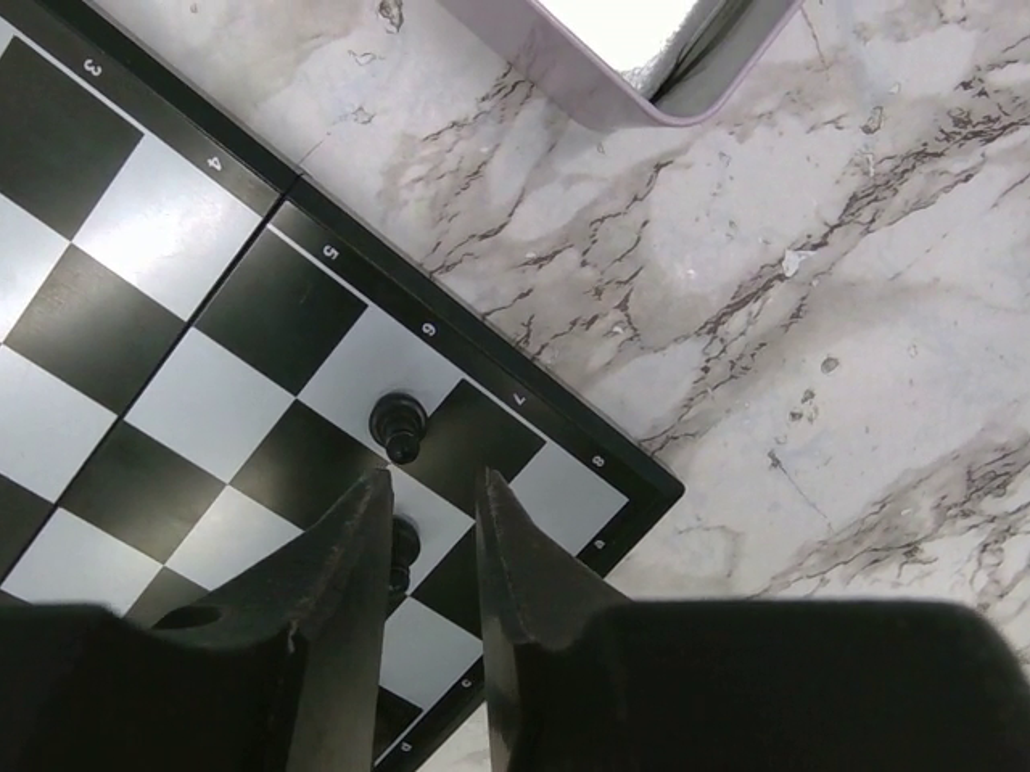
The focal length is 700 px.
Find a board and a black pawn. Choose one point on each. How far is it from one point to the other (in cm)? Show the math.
Board: at (97, 344), depth ≈ 17.3 cm
Black pawn: at (396, 417), depth ≈ 18.6 cm
Difference across the image ≈ 7.6 cm
Depth difference = 18.6 - 17.3 = 1.3 cm
Total distance = √(difference across the image² + depth difference²) = √(7.6² + 1.3²) = 7.7 cm
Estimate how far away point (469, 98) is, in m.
0.18
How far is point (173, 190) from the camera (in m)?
0.16
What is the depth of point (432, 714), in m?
0.23
